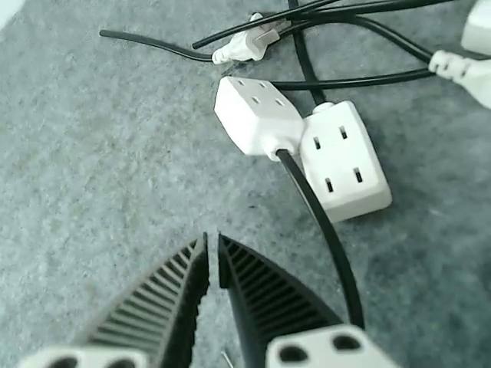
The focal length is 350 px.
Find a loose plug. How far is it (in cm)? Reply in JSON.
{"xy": [245, 47], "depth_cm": 19.3}
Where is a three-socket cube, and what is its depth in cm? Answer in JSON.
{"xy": [257, 115], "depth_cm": 15.2}
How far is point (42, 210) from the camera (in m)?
0.26
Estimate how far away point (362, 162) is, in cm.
14.1
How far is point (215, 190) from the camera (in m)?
0.20
